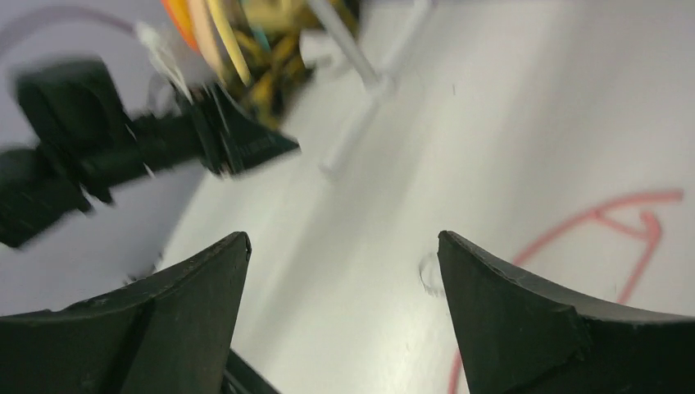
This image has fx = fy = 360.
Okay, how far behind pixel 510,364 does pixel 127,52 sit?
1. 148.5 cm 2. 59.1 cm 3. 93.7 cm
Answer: 2. 59.1 cm
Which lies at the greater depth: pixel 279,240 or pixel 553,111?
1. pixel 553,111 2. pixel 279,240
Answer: 2. pixel 279,240
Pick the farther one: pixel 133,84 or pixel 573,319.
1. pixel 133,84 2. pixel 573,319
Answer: 1. pixel 133,84
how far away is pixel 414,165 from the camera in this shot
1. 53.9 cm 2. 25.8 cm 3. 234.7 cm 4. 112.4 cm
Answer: 1. 53.9 cm
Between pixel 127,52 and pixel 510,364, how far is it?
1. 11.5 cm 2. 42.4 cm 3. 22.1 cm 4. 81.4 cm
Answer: 4. 81.4 cm
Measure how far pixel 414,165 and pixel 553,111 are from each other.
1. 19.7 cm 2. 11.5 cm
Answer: 1. 19.7 cm
